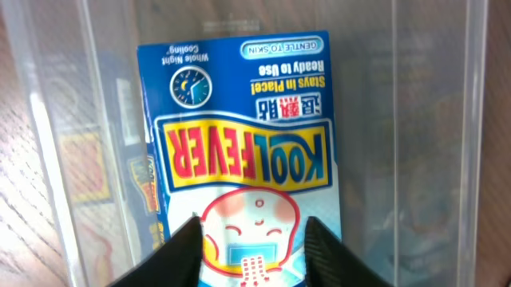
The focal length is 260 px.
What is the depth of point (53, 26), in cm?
14.0
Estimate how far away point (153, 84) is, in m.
0.12
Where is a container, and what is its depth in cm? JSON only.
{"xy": [407, 44], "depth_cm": 18.9}
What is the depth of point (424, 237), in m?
0.22
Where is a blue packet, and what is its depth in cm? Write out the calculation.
Position in the image: (238, 99)
Opposite edges: (157, 169), (336, 156)
Apparent size = √((336 − 157)² + (169 − 156)²) = 179 px
Real size ≈ 9.2 cm
Depth = focal length × real size / apparent size = 260 × 9.2 / 179 = 13.4 cm
